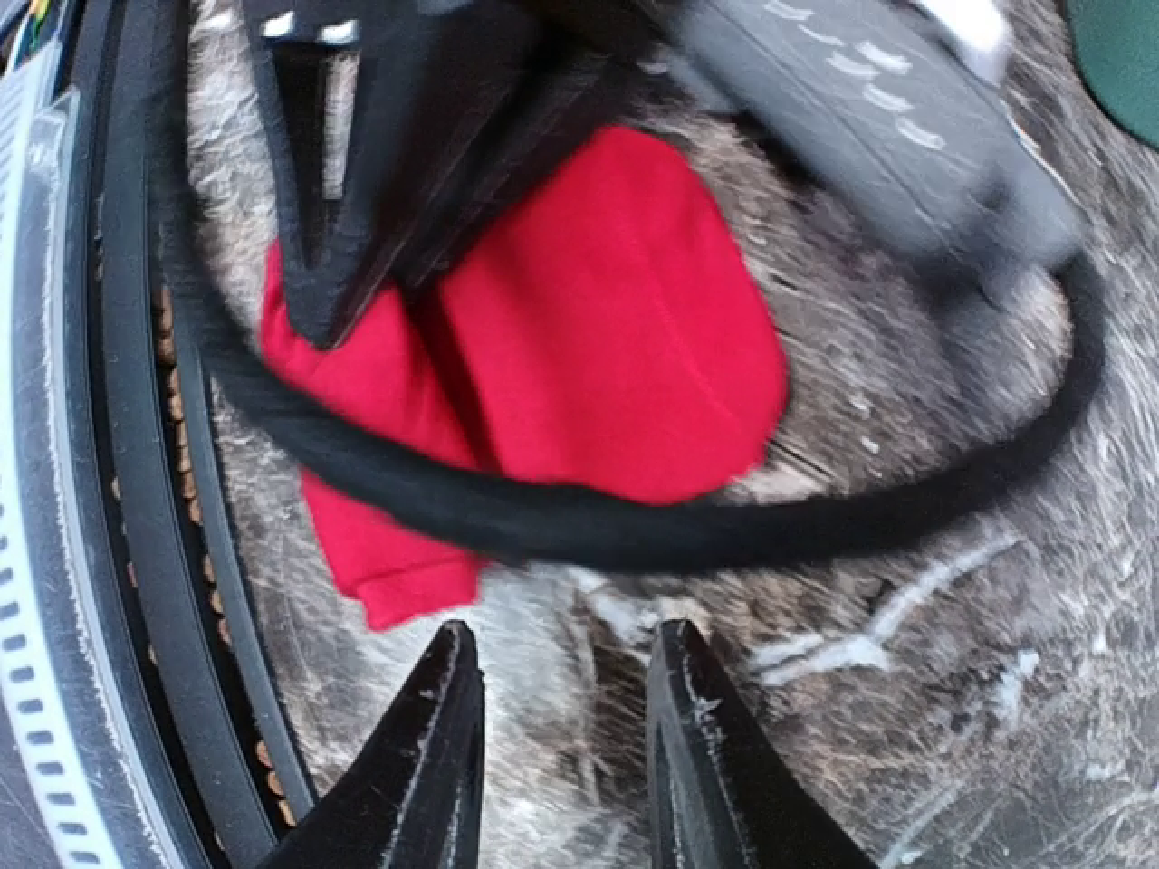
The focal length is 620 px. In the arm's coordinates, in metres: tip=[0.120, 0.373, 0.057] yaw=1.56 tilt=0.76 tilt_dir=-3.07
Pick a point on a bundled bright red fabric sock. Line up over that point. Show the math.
Bundled bright red fabric sock: at (598, 348)
Where the gripper would land: (588, 611)
Gap right in the picture ≈ 0.002 m
Gap up in the picture ≈ 0.055 m
Picture right, in the arm's axes = (cos(yaw), sin(yaw)) = (cos(1.56), sin(1.56)) = (0.011, 1.000)
Picture up, in the arm's axes = (-sin(yaw), cos(yaw)) = (-1.000, 0.011)
Move = gap right * picture right + gap up * picture up = 0.002 * (0.011, 1.000) + 0.055 * (-1.000, 0.011) = (-0.055, 0.003) m
Target = tip + move = (0.120, 0.373) + (-0.055, 0.003) = (0.065, 0.376) m
Length of the move = sqrt((-0.055)^2 + 0.003^2) = 0.055 m
Lined up before the move (within 0.02 m)? 0.055 >= 0.02, so no
